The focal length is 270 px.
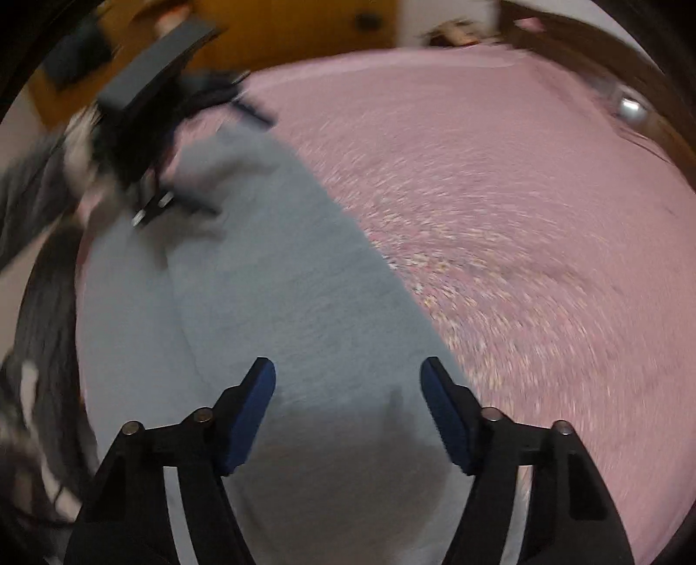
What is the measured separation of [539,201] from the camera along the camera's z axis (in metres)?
0.25

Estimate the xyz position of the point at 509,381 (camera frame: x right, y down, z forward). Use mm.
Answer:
(120, 67, 169)

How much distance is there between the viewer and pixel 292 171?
287 millimetres

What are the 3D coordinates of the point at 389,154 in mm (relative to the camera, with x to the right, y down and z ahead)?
(48, -167, 294)

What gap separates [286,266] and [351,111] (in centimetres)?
30.0

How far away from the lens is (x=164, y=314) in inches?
8.39

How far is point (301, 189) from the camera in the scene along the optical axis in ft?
0.89

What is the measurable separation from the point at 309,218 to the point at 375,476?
0.739 ft

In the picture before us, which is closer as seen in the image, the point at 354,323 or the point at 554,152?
the point at 354,323

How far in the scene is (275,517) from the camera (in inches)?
5.35

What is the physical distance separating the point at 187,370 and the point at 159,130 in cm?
18.8

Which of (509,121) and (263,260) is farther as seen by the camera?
(509,121)

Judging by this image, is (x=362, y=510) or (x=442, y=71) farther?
(x=442, y=71)

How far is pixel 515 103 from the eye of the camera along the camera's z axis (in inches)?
16.07

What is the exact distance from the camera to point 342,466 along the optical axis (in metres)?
0.15

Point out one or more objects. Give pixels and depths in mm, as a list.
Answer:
- pink bedsheet (522, 226): 235 mm
- pants (270, 304): 210 mm

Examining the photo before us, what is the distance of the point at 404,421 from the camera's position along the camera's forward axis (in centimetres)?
16.5

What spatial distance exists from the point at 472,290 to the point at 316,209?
0.16 metres
